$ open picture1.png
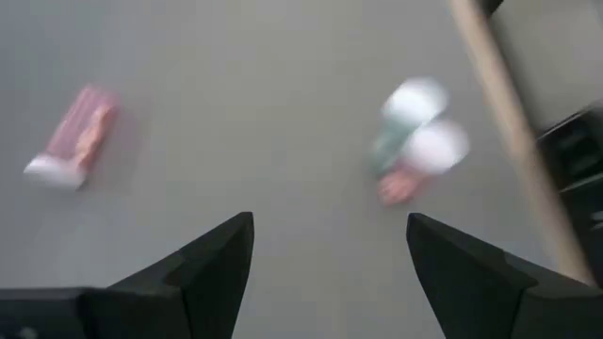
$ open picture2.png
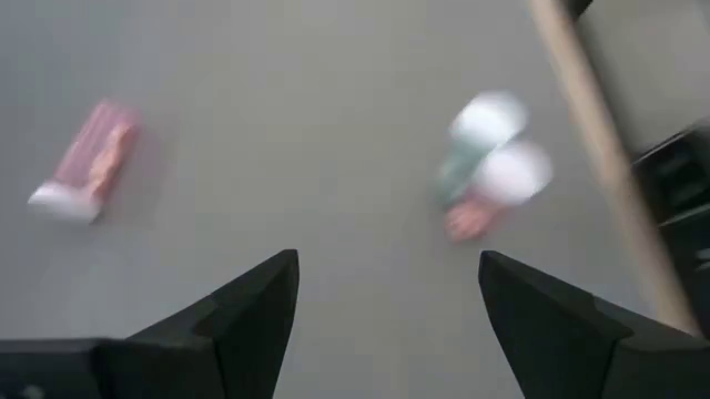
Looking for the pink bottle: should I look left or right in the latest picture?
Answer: Left.
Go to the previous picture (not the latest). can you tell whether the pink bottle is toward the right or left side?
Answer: Left.
